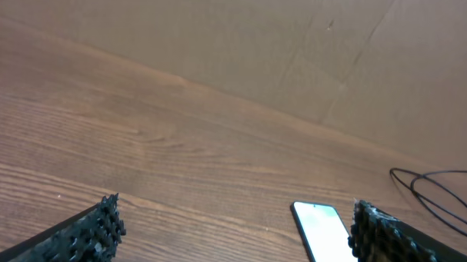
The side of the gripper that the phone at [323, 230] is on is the right.
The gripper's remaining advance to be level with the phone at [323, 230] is 16.8 cm.
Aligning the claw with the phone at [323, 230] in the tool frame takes 11.3 cm right and 19.9 cm down.
